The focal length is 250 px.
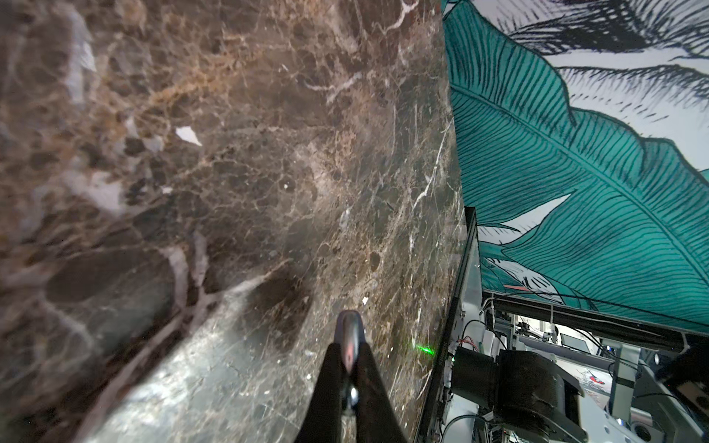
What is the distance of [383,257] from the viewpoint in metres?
0.219

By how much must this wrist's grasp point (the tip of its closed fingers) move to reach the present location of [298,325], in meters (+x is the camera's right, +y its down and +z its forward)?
(-0.026, 0.008, 0.045)

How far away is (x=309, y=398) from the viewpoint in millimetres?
149

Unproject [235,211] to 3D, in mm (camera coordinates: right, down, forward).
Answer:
(-48, -1, 107)

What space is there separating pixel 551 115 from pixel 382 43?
13.64 inches

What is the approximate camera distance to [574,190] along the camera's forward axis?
43.5 cm

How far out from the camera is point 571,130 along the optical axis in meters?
0.386

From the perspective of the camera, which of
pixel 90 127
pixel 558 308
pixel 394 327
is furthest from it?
pixel 558 308

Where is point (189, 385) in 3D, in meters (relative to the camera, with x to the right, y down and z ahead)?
(-0.060, 0.061, 0.095)

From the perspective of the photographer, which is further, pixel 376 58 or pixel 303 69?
pixel 376 58

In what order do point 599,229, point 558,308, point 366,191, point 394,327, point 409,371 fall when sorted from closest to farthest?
1. point 366,191
2. point 394,327
3. point 409,371
4. point 599,229
5. point 558,308

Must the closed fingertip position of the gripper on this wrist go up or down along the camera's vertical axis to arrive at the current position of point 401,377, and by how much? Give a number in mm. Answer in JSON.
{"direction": "down", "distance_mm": 112}

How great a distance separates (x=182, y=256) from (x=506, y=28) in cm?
46.9

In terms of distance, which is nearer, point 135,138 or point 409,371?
point 135,138

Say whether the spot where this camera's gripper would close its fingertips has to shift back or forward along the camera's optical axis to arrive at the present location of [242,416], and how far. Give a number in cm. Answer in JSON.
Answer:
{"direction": "forward", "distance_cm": 2.0}

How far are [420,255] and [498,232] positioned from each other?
0.372 m

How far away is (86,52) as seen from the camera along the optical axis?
0.069m

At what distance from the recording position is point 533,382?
296 millimetres

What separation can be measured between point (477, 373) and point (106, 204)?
0.419 metres

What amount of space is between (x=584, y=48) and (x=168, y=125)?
0.481 metres

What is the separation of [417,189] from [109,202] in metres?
0.253

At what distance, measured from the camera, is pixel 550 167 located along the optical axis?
0.432m

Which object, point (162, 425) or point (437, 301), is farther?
point (437, 301)

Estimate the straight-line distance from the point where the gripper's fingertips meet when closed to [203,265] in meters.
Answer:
0.064

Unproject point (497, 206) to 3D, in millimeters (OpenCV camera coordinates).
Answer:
(319, -15, 525)

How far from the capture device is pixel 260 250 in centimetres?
11.8

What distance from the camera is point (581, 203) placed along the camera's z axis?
0.444 metres
